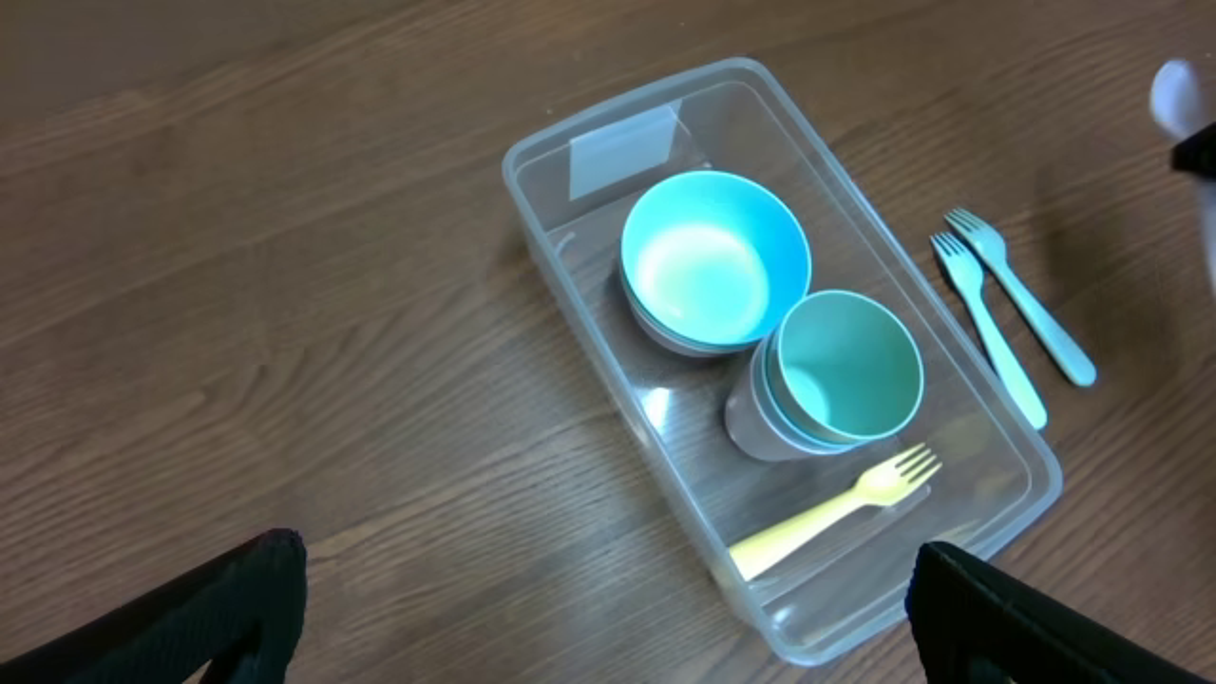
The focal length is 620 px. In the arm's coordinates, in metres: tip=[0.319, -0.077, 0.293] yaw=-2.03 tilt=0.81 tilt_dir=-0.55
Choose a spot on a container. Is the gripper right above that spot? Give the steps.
Container: at (707, 120)
Spot straight below the gripper: (562, 564)
Error right in the image ≈ 0.088 m
Error up in the image ≈ 0.289 m
Image right, in the arm's axes = (cos(yaw), sin(yaw)) = (cos(-2.03), sin(-2.03)) = (-0.443, -0.896)
Image up, in the arm's axes = (-sin(yaw), cos(yaw)) = (0.896, -0.443)
Move = error right · image right + error up · image up = 0.088 · (-0.443, -0.896) + 0.289 · (0.896, -0.443) = (0.220, -0.207) m
Goal = tip + move = (0.319, -0.077) + (0.220, -0.207) = (0.539, -0.284) m
Distance to move = √(0.220² + (-0.207)²) = 0.302 m
Lined up (within 0.02 m)? 0.302 ≥ 0.02, so no
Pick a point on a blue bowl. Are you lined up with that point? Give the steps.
Blue bowl: at (715, 249)
Spot straight below the gripper: (562, 564)
Error right in the image ≈ 0.100 m
Error up in the image ≈ 0.211 m
Image right, in the arm's axes = (cos(yaw), sin(yaw)) = (cos(-2.03), sin(-2.03)) = (-0.443, -0.896)
Image up, in the arm's axes = (-sin(yaw), cos(yaw)) = (0.896, -0.443)
Move = error right · image right + error up · image up = 0.100 · (-0.443, -0.896) + 0.211 · (0.896, -0.443) = (0.145, -0.183) m
Goal = tip + move = (0.319, -0.077) + (0.145, -0.183) = (0.464, -0.260) m
Distance to move = √(0.145² + (-0.183)²) = 0.233 m
Lined up (within 0.02 m)? 0.233 ≥ 0.02, so no
